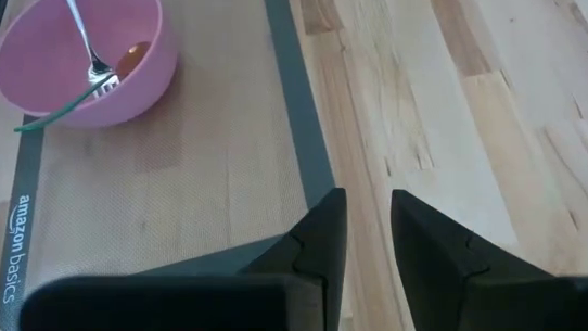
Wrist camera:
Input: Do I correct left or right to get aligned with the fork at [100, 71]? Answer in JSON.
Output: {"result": "left"}
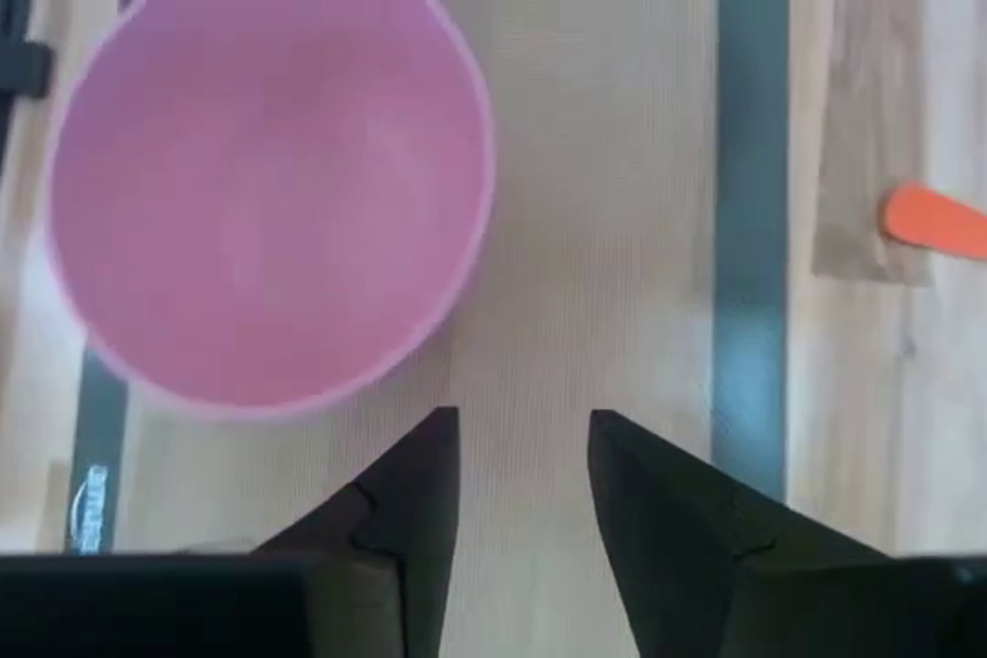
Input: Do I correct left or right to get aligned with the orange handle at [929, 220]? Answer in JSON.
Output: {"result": "right"}
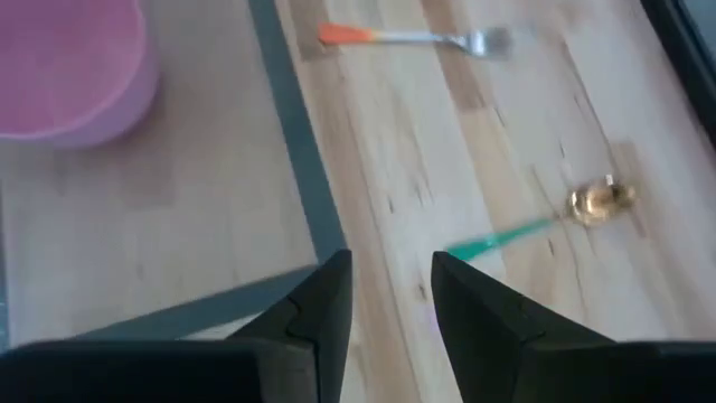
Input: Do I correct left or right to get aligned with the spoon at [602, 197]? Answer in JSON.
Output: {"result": "right"}
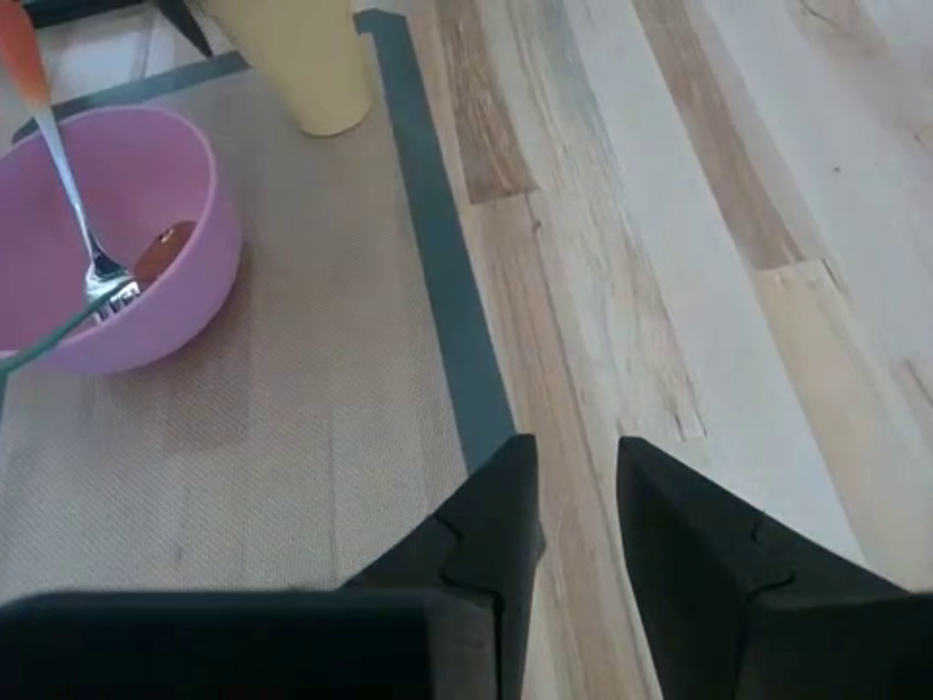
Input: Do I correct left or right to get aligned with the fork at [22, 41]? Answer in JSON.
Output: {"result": "left"}
